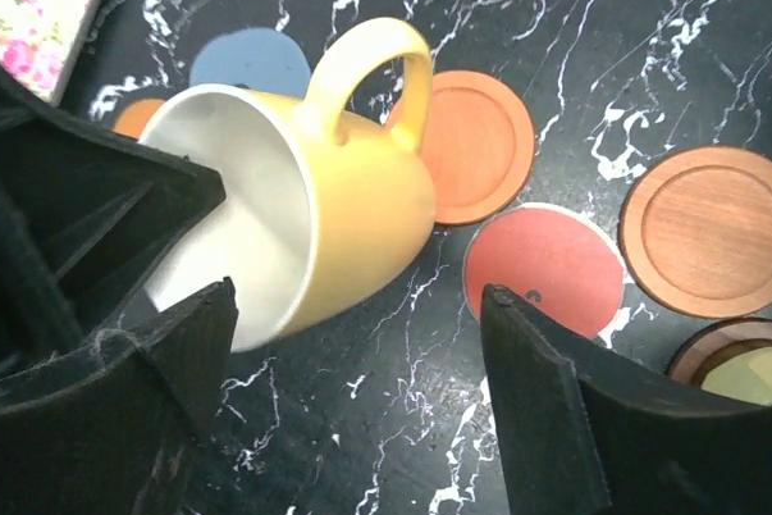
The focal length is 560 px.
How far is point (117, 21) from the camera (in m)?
0.395
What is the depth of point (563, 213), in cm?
31.0
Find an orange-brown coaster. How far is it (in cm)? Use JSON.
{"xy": [715, 224], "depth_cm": 28.6}
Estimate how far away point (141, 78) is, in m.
0.387
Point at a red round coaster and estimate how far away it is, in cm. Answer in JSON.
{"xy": [542, 251], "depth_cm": 31.1}
